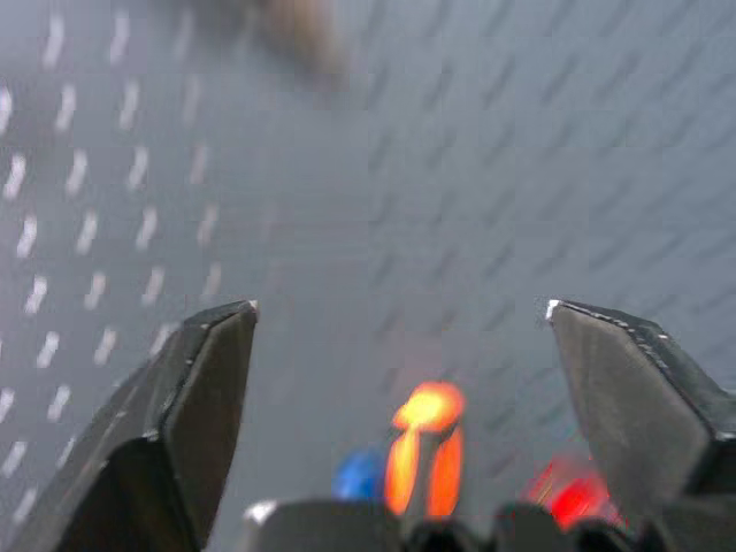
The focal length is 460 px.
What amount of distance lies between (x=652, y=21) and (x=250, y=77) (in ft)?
0.540

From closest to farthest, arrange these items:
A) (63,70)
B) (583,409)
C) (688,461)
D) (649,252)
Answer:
(688,461)
(583,409)
(63,70)
(649,252)

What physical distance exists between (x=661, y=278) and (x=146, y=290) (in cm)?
21.3

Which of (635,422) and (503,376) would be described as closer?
(635,422)

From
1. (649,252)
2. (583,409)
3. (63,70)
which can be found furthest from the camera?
(649,252)

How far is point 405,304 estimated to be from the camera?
193 millimetres

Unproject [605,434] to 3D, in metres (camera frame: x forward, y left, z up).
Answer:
(0.084, -0.044, -0.029)

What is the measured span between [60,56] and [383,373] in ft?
0.568

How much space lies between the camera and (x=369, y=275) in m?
0.190

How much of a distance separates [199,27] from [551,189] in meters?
0.152

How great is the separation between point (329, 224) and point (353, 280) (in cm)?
2.5

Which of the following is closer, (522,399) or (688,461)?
(688,461)

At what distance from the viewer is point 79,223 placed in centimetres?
17.0

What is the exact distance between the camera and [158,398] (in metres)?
0.066

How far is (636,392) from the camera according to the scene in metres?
0.075

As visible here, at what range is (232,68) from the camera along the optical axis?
17.2 cm

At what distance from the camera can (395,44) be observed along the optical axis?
7.03 inches

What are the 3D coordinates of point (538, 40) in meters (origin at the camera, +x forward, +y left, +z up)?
(0.182, -0.069, 0.096)

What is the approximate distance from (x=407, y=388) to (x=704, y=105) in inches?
6.79

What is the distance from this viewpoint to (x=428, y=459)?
0.540 ft

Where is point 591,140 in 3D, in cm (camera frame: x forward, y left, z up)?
(18.7, -9.3, 5.7)

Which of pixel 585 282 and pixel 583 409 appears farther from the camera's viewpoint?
pixel 585 282

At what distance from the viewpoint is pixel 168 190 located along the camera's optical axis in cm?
17.4
